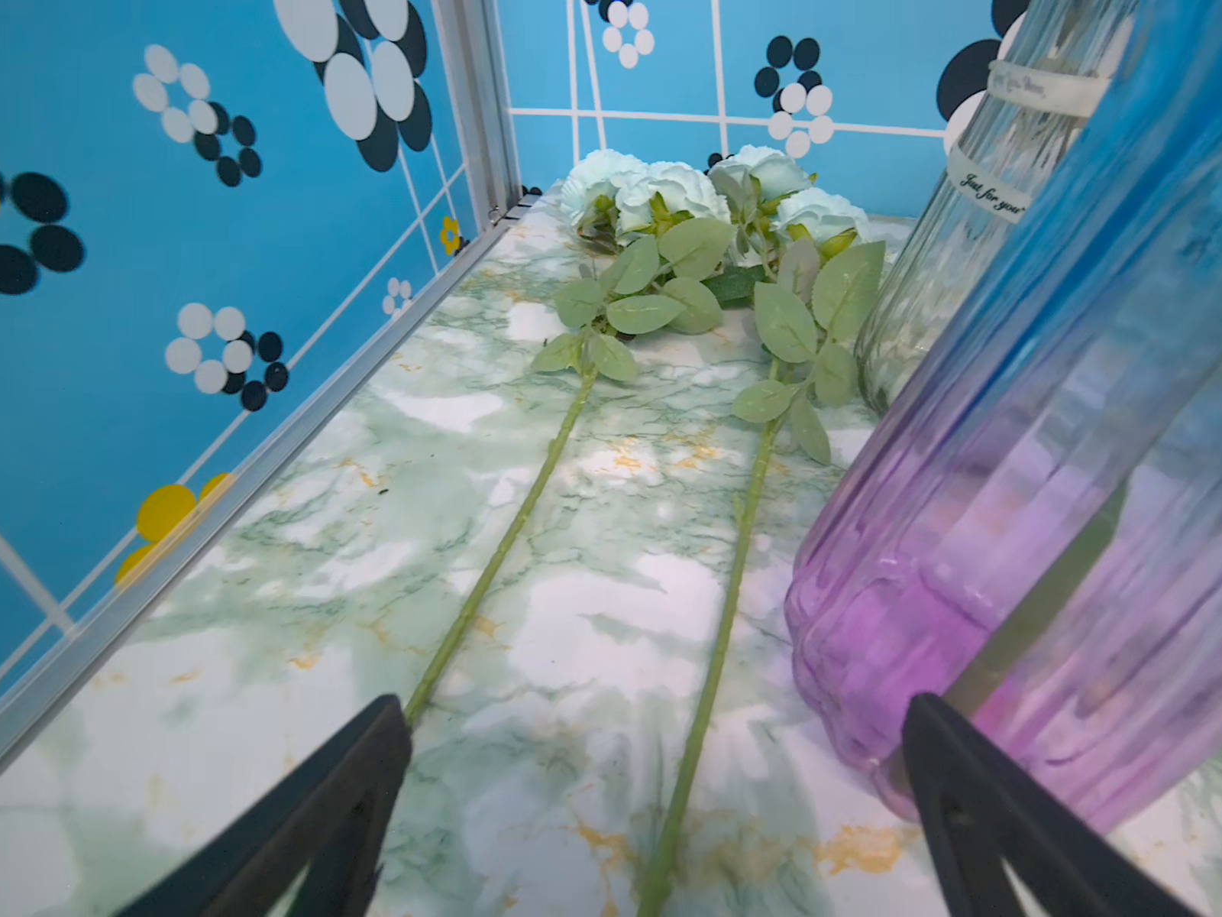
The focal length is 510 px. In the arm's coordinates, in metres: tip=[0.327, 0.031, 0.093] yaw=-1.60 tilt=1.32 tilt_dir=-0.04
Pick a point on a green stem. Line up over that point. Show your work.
Green stem: at (419, 701)
Going straight down, the gripper lands at: (635, 845)
Error right in the image ≈ -0.073 m
Error up in the image ≈ 0.036 m
Image right, in the arm's axes = (cos(yaw), sin(yaw)) = (cos(-1.60), sin(-1.60)) = (-0.029, -1.000)
Image up, in the arm's axes = (-sin(yaw), cos(yaw)) = (1.000, -0.029)
Move = error right · image right + error up · image up = -0.073 · (-0.029, -1.000) + 0.036 · (1.000, -0.029) = (0.038, 0.072) m
Goal = tip + move = (0.327, 0.031) + (0.038, 0.072) = (0.365, 0.103) m
Distance to move = √(0.038² + 0.072²) = 0.081 m
Already lined up (within 0.02 m)? 0.081 ≥ 0.02, so no
